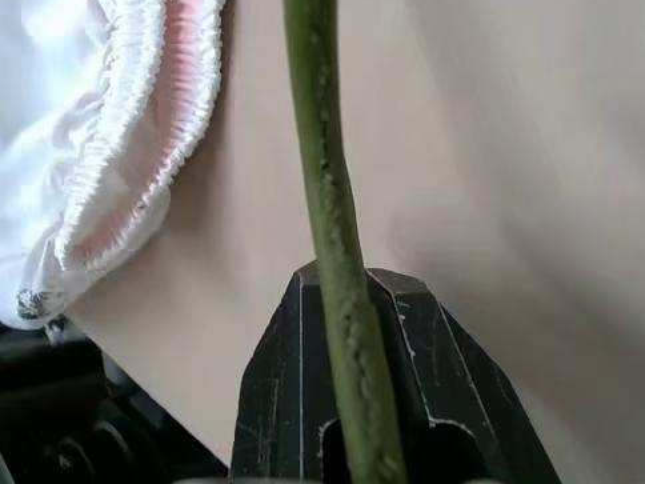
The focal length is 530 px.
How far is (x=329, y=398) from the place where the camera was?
6.1 centimetres

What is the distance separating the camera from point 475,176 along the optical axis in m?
0.11

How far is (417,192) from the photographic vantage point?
116 millimetres

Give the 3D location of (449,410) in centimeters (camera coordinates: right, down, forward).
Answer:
(1.5, 1.9, 6.0)

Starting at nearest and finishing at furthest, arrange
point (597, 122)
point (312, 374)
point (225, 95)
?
point (312, 374)
point (597, 122)
point (225, 95)

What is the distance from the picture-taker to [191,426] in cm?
17.0

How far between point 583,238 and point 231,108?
98 millimetres

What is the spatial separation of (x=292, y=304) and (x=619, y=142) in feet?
0.21

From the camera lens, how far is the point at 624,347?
0.09m

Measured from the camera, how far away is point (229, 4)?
0.15 meters

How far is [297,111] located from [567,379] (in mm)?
74

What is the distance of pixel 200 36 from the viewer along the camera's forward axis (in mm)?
150

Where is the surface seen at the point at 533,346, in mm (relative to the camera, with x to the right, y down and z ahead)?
(41, 20, 103)

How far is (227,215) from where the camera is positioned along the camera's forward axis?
5.94 inches

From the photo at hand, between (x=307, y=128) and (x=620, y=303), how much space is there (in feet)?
0.22

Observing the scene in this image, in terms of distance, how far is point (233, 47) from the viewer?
0.15 metres

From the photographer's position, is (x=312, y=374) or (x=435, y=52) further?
(x=435, y=52)

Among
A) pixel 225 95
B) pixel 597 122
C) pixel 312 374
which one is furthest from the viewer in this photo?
pixel 225 95

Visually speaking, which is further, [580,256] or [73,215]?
[73,215]

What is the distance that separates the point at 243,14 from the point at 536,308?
0.352 ft

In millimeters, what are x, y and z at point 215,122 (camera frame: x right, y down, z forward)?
(-31, -35, 154)

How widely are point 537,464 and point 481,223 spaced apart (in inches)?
2.28
